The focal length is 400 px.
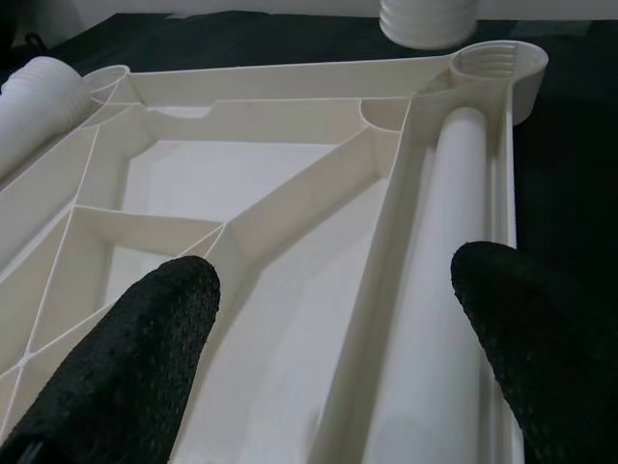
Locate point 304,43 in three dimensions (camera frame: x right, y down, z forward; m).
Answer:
(-0.005, -0.197, 0.403)

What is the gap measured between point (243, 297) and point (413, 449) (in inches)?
4.09

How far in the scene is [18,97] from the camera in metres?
0.274

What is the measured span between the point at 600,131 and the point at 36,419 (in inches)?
11.27

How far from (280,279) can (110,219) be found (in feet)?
0.354

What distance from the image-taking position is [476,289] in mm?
88

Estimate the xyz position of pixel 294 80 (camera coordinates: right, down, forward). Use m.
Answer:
(-0.011, -0.118, 0.303)

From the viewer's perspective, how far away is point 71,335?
168 mm

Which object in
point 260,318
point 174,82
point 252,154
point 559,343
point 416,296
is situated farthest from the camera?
point 174,82

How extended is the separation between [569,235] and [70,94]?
34.4cm

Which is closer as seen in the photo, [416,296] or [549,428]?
[549,428]

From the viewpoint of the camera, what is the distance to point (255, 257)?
199 millimetres

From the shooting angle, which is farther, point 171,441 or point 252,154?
point 252,154

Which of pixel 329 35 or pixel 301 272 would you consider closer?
pixel 301 272

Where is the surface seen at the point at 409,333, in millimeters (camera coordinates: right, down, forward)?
(33, 33, 130)

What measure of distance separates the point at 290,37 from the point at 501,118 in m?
0.282

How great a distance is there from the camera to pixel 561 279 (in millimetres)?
70

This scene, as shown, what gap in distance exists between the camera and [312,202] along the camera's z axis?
20.9 cm

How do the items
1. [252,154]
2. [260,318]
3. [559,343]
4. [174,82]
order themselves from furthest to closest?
[174,82]
[252,154]
[260,318]
[559,343]

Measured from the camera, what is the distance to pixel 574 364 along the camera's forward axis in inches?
2.41

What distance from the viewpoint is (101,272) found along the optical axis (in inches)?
8.45

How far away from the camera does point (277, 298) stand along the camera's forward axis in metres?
0.182
